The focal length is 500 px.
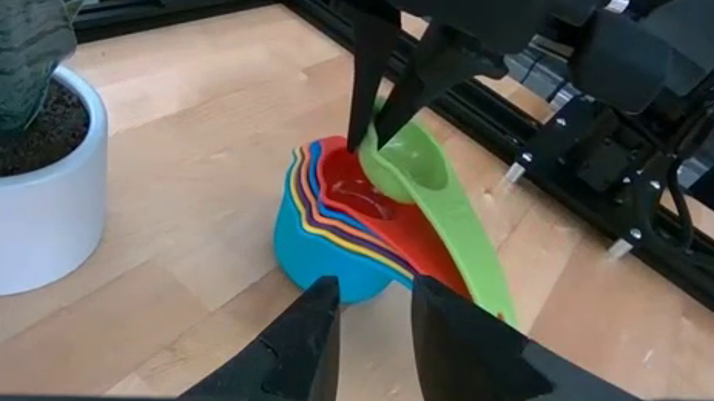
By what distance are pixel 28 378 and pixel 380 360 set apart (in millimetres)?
173

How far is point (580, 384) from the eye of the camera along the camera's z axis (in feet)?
0.206

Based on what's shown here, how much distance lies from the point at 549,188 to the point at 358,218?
0.871 ft

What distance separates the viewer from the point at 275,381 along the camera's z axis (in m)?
0.061

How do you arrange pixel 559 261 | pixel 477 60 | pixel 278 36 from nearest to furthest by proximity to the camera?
1. pixel 477 60
2. pixel 559 261
3. pixel 278 36

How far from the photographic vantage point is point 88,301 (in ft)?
0.788

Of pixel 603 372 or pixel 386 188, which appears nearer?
pixel 386 188

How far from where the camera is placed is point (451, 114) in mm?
498

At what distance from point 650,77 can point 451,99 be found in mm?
290

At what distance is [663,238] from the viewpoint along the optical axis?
0.437 m

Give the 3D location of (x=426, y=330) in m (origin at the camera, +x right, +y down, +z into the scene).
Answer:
(0.013, 0.024, 0.093)

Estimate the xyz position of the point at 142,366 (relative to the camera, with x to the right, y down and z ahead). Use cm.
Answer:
(-10.2, 7.9, 22.9)

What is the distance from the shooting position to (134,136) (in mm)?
332

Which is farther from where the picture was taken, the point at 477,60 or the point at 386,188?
the point at 386,188

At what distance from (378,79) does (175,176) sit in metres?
0.164

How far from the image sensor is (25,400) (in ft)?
0.112

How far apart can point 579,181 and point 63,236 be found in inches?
16.05

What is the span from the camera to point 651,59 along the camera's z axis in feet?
0.688

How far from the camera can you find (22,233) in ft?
0.669

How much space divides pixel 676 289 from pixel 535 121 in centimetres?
19.7

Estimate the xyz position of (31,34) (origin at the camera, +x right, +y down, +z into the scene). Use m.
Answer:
(-0.106, -0.054, 0.156)

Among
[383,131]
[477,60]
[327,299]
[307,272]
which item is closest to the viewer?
[327,299]
